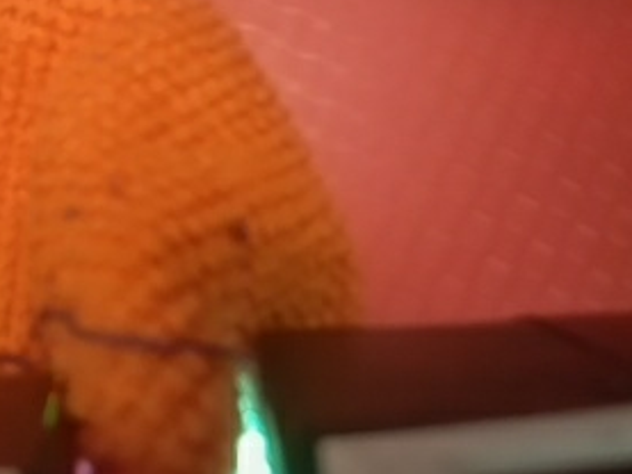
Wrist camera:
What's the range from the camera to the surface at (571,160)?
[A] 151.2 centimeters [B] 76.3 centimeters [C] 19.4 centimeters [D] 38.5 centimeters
C
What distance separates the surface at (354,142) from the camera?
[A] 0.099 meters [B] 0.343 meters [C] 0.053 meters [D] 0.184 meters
D
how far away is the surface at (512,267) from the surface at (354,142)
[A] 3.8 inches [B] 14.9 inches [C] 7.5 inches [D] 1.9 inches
D
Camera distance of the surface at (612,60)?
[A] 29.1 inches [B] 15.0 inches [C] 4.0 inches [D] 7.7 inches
D
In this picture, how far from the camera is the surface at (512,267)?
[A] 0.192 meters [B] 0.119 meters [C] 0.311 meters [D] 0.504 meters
A
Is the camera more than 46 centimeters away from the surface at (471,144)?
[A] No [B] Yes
A
